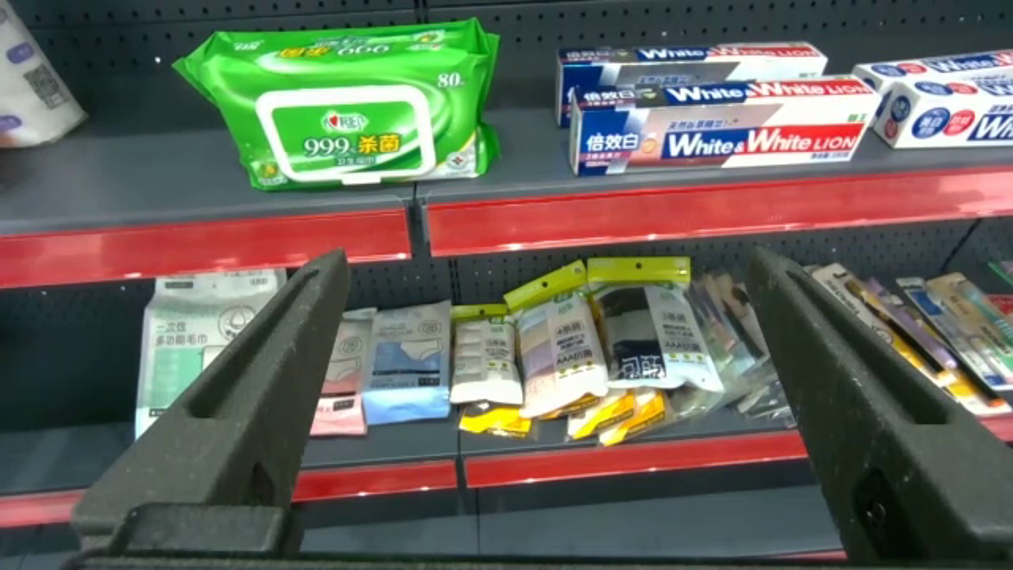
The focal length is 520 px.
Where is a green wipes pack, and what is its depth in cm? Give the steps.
Location: (350, 103)
Edges: (223, 112), (485, 99)
Span in pixels = √((485 - 223)² + (112 - 99)²) = 262 px
True span ≈ 18.2 cm
Depth = focal length · true span / span in pixels = 520 · 18.2 / 262 = 36.1 cm
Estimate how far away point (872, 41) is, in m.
0.586
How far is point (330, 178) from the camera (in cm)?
39.8
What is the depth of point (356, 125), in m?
0.364
